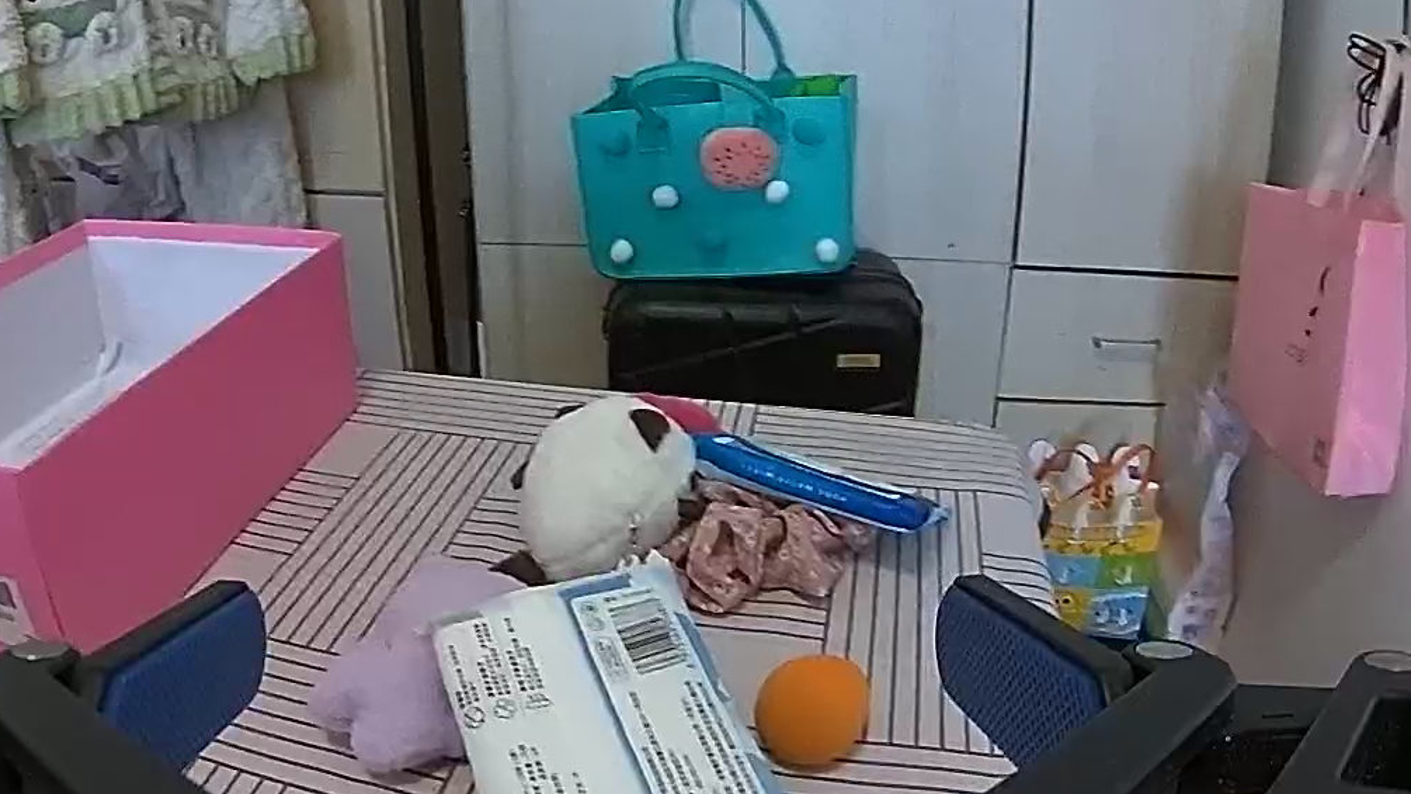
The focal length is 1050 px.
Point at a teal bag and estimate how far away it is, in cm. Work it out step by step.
Location: (708, 167)
Opposite edges: (573, 117), (855, 117)
Apparent size = 855 - 573 = 282 px
Actual size: about 29.8 cm
Distance = focal length * actual size / apparent size = 1050 * 29.8 / 282 = 111.0 cm
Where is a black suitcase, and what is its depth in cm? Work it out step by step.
Location: (840, 339)
Opposite edges: (606, 312), (921, 335)
Apparent size = sqrt((921 - 606)^2 + (335 - 312)^2) = 316 px
Actual size: about 34.5 cm
Distance = focal length * actual size / apparent size = 1050 * 34.5 / 316 = 114.6 cm
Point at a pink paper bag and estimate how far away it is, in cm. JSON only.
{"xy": [1316, 377], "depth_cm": 83.1}
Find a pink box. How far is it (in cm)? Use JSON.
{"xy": [37, 517], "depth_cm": 35.1}
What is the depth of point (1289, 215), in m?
0.922
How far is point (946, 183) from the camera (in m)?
1.233
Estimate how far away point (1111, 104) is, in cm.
115.0
